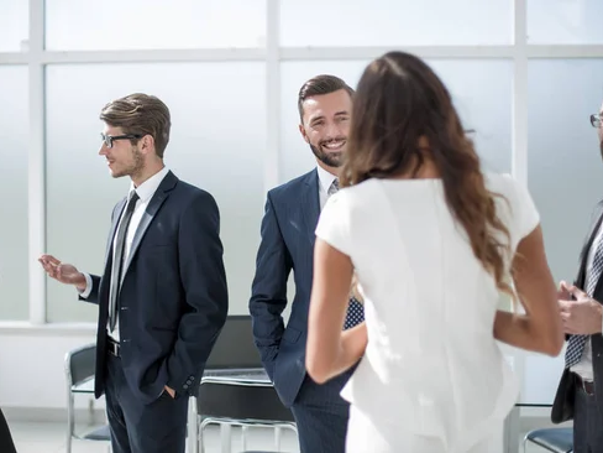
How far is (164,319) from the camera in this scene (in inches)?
111

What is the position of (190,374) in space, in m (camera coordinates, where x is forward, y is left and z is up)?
(2.80, 0.38, -0.51)

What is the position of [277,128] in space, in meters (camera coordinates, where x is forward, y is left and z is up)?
(5.73, 0.17, 0.69)

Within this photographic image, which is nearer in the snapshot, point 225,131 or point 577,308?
point 577,308

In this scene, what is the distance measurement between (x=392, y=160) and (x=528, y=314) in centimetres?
43

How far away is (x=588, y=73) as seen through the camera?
5.69m

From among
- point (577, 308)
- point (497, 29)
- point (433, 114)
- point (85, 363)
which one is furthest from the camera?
point (497, 29)

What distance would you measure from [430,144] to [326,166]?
1.04 meters

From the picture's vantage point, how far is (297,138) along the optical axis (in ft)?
19.1

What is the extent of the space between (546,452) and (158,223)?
10.8ft

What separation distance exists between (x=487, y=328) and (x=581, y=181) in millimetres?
4464

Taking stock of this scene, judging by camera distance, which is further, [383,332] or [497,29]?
[497,29]

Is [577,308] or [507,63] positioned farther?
[507,63]

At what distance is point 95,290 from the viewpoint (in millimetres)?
3179

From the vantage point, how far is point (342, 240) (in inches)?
60.5

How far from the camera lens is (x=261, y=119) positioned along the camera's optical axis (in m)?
5.83

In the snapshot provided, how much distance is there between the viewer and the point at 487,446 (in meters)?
1.61

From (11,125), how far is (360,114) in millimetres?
5017

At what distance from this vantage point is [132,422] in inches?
110

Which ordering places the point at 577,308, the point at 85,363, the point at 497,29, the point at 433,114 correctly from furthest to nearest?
the point at 497,29, the point at 85,363, the point at 577,308, the point at 433,114

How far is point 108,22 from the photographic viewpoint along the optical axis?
5.84 meters

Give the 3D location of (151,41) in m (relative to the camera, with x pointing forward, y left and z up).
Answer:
(5.84, 1.09, 1.34)

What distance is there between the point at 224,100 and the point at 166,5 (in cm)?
80
